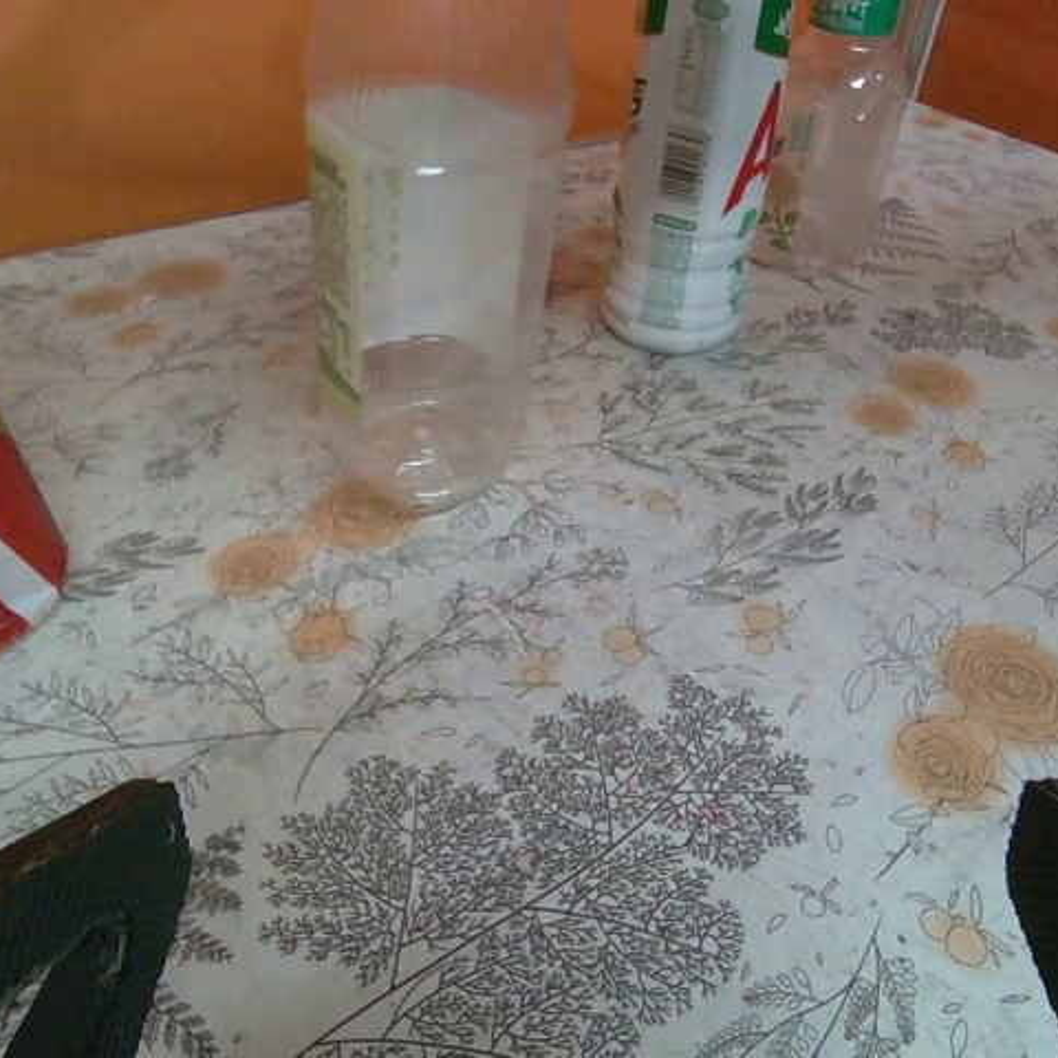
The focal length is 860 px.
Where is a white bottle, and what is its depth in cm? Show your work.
Position in the image: (697, 177)
Endpoints: (622, 162), (768, 183)
Size in pixels = sqrt((768 - 622)^2 + (183 - 162)^2) = 148 px
Physical size ≈ 6.0 cm
Distance from the camera = focal length * physical size / size in pixels = 860 * 6.0 / 148 = 34.9 cm
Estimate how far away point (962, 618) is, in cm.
28.3
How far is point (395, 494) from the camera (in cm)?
30.4
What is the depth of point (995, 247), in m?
0.506
